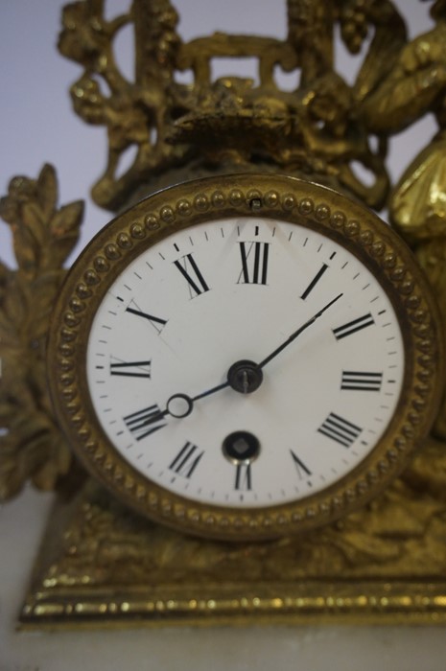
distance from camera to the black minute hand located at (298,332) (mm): 259
